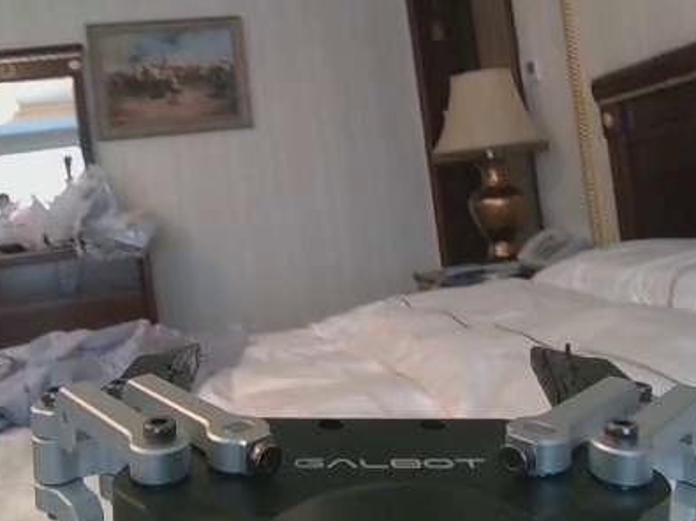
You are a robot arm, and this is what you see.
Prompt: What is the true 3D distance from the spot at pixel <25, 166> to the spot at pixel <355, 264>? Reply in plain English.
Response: ~1.78 metres

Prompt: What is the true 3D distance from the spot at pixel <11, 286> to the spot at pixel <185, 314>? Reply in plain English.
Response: ~0.92 metres

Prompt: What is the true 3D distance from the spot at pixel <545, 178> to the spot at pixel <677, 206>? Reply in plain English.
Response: ~0.78 metres

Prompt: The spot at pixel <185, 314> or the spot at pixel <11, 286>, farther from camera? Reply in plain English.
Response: That would be the spot at pixel <185, 314>.

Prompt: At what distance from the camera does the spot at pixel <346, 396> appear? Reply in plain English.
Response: I'd estimate 1.02 metres.

